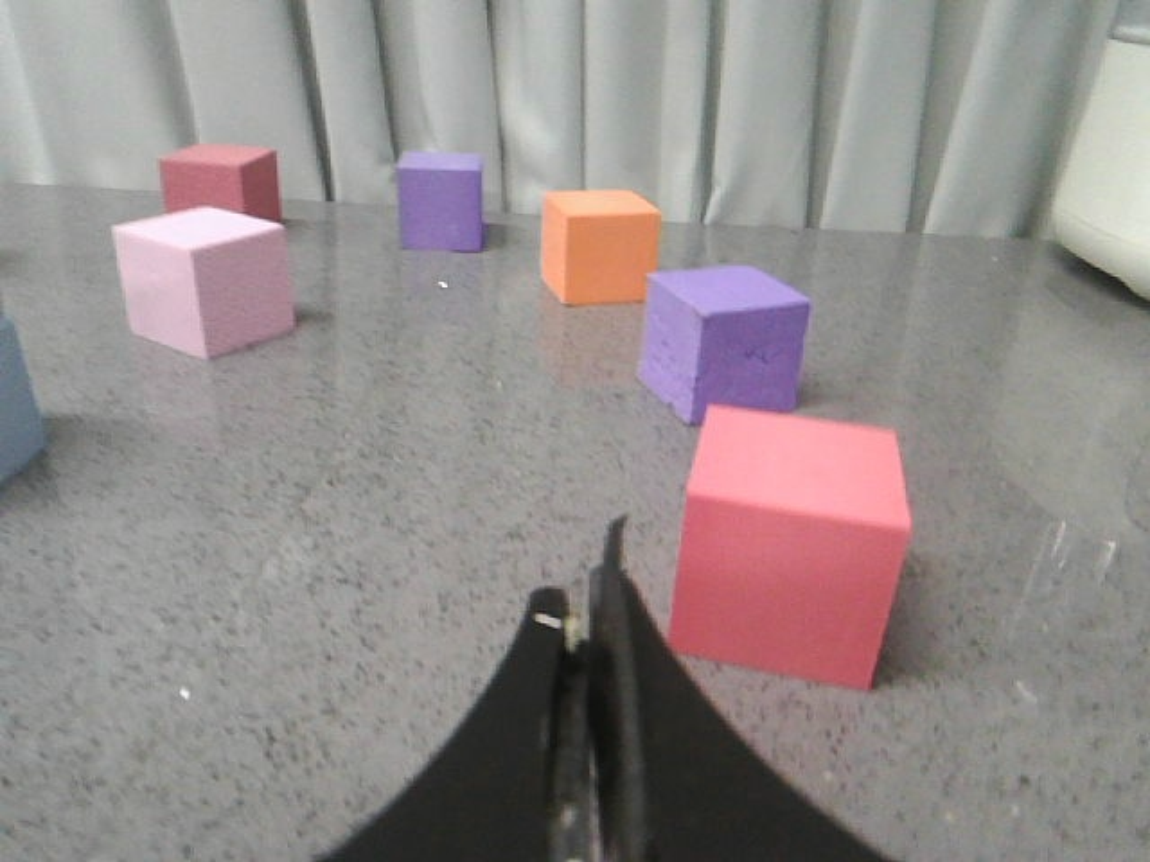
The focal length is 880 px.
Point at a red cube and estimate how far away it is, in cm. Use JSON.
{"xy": [796, 521], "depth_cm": 24.6}
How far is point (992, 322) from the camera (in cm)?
56.4
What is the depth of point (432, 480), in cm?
36.2
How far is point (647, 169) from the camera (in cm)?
74.6
